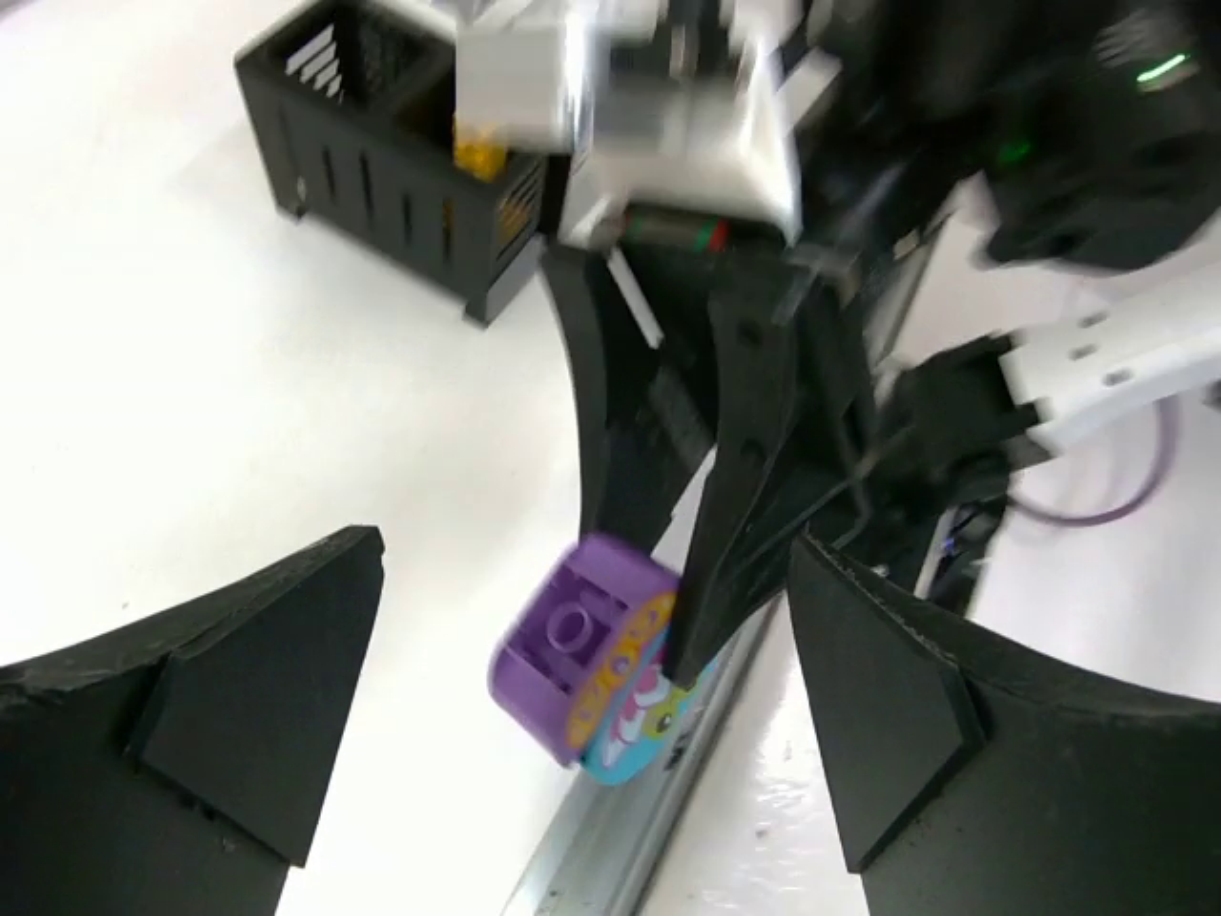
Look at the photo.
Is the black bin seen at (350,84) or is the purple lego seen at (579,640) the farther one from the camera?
The black bin
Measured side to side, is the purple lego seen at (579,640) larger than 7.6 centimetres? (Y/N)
N
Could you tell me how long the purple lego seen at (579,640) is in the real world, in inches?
2.3 inches
